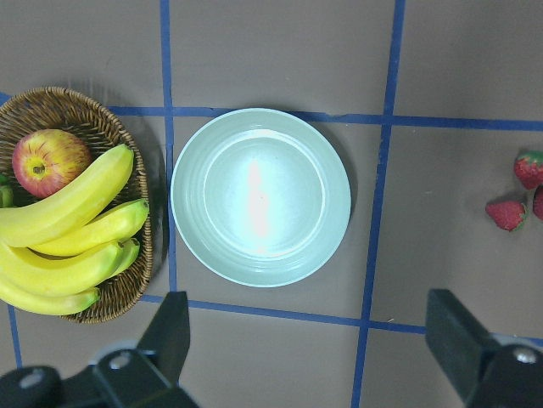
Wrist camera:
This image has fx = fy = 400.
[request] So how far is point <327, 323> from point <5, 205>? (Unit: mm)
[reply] About 393 mm
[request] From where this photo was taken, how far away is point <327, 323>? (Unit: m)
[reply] About 0.479 m
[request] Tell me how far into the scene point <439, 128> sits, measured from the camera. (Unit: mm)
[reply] About 405 mm
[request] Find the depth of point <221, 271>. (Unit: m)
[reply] About 0.455 m
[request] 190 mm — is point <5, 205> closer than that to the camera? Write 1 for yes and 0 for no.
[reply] 0
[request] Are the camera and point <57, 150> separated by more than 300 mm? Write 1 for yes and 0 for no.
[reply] 1
